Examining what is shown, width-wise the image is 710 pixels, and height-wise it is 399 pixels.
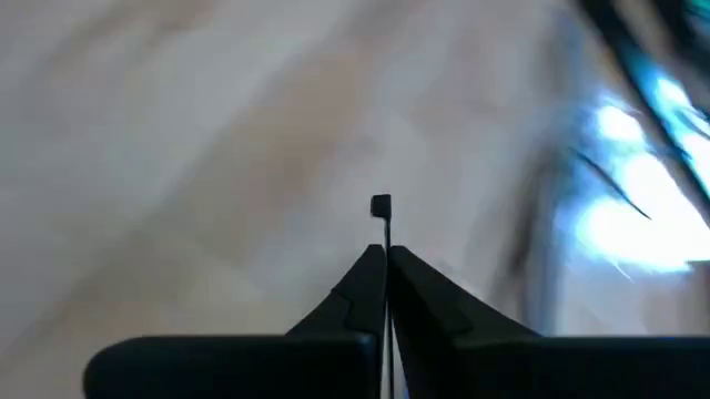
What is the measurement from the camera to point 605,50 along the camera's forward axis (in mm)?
286

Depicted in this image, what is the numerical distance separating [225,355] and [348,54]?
13.5cm

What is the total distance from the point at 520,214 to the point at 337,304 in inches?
5.58

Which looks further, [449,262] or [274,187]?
[449,262]

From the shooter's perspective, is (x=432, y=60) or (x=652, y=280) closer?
(x=432, y=60)

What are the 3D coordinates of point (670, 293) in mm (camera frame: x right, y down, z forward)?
(215, 63, 243)

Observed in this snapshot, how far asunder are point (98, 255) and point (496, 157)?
6.58 inches

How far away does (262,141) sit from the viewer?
0.119m

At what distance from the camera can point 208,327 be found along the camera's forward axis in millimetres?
99

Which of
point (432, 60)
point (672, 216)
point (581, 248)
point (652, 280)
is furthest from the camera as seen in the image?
point (672, 216)

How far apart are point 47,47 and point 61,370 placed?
0.270ft

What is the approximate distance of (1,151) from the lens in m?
0.086

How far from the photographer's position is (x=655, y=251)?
0.808ft

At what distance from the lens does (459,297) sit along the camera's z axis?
71 millimetres

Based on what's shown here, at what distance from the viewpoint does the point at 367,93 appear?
14.7cm

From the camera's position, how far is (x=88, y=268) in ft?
0.292

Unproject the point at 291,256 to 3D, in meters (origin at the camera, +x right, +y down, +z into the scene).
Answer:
(-0.021, 0.018, 0.115)

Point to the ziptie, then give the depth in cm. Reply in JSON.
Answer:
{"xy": [382, 205], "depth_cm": 13.8}
